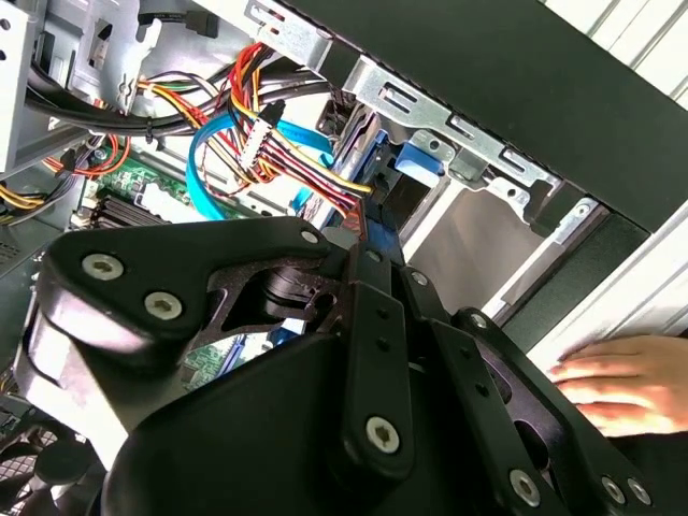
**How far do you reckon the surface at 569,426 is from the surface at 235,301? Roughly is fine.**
approx. 8 centimeters

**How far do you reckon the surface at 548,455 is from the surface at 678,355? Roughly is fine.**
approx. 38 centimeters

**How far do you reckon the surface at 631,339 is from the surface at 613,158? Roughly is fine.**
approx. 32 centimeters

